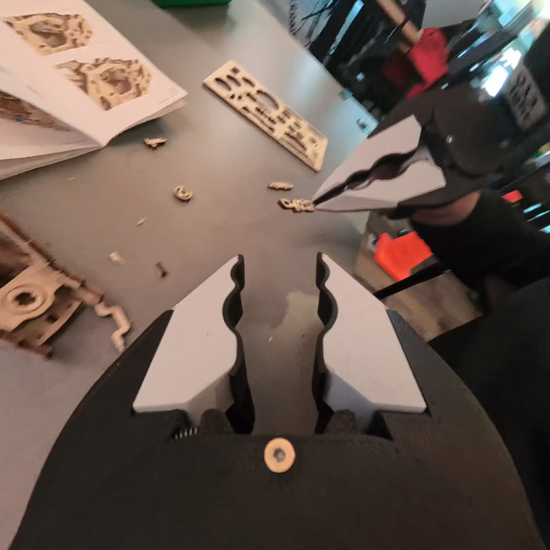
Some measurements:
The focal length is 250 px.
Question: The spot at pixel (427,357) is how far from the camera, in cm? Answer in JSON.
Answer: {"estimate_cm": 7.2}

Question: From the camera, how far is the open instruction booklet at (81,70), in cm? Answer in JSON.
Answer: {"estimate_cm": 19.6}

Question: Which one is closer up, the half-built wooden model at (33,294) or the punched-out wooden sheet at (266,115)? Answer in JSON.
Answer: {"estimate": "half-built wooden model"}

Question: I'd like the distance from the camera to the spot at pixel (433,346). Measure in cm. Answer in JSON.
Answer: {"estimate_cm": 25.6}

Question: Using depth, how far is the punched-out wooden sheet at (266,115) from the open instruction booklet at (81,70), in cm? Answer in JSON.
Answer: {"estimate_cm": 19.4}

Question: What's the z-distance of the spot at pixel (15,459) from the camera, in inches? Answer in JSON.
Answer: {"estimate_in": 4.1}

